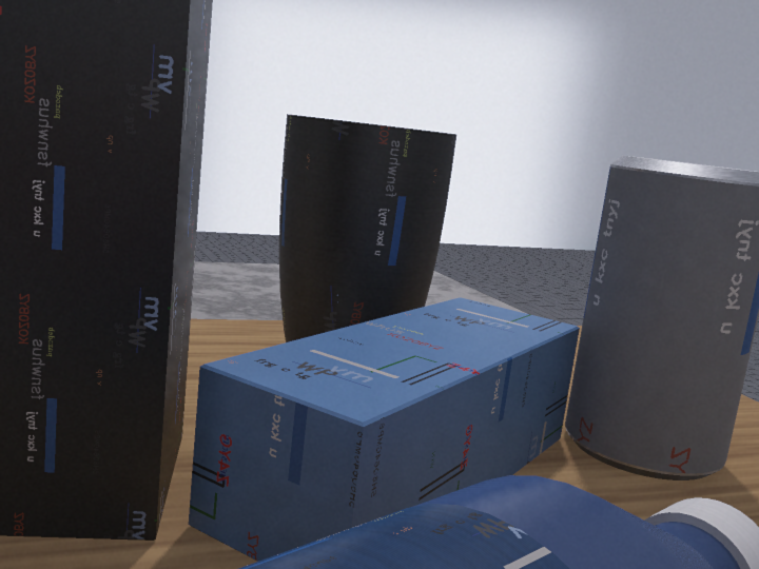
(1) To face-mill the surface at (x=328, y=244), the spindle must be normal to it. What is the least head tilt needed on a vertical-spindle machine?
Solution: Around 85 degrees.
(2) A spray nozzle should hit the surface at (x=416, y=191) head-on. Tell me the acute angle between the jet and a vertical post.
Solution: Around 89 degrees.
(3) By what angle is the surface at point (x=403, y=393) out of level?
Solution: Around 0 degrees.
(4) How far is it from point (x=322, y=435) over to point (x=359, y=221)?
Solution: Around 6.2 in.
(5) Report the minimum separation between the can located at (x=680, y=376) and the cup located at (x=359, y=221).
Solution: Around 2.9 in.
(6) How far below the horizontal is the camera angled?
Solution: Around 12 degrees.
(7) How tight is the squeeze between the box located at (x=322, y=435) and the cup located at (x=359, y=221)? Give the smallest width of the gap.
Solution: Around 0.9 in.
